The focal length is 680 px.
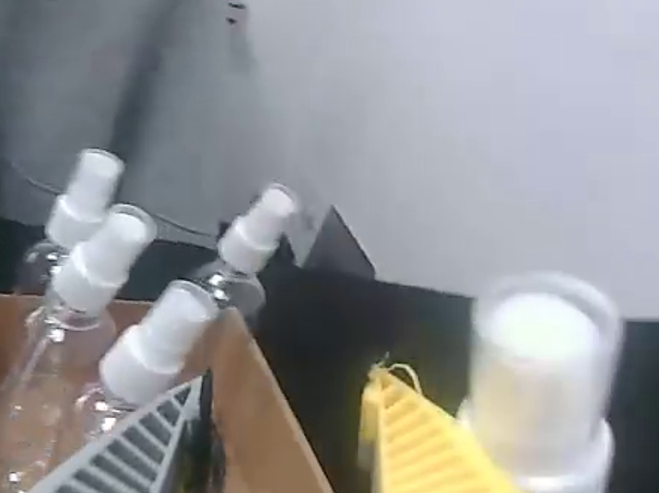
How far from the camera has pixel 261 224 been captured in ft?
1.037

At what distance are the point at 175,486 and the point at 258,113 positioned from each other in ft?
5.347

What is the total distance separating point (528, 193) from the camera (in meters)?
1.029

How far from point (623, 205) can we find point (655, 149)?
0.078 m

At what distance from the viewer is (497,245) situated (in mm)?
1077

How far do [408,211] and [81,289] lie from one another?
102.8 centimetres

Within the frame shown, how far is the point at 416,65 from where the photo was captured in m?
1.217

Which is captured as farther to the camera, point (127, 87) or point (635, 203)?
point (635, 203)

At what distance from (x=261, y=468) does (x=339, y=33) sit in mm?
1172

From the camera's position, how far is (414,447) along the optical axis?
10.7cm

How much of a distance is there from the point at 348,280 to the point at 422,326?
76mm

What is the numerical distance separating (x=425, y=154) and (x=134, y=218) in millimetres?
1002

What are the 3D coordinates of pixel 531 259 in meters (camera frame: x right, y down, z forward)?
(0.295, 0.019, 1.024)

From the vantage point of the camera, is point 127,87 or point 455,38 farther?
point 455,38

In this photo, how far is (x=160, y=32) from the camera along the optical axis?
0.606 meters

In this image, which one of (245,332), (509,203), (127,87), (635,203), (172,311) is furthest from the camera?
(509,203)

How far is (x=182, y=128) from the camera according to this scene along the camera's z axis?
0.645 meters

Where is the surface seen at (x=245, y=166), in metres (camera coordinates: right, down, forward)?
(-0.216, -0.209, 1.762)

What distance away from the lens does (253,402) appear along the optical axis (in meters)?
0.362

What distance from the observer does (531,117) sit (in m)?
1.022

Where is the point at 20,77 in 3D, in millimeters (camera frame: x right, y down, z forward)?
(-255, -140, 553)

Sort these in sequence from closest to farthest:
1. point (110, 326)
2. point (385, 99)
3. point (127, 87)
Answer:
point (110, 326)
point (127, 87)
point (385, 99)

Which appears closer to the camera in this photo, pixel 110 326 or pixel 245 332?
pixel 110 326
